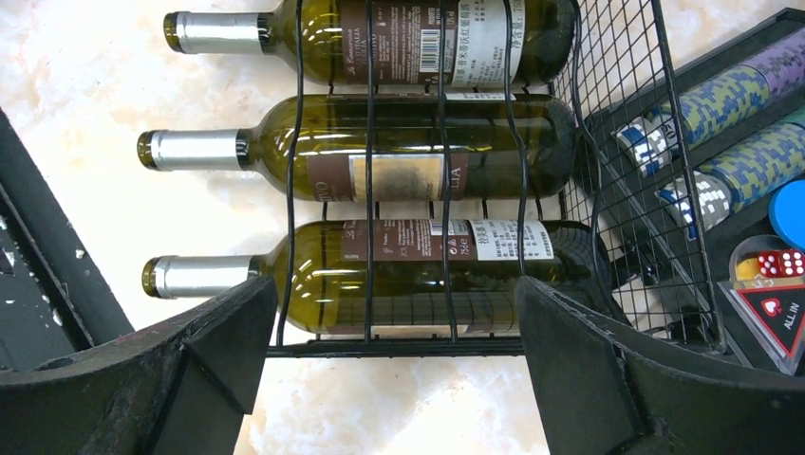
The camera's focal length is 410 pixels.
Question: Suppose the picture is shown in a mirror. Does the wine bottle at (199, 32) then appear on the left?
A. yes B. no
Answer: B

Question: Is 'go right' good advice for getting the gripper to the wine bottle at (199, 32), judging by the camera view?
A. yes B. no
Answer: B

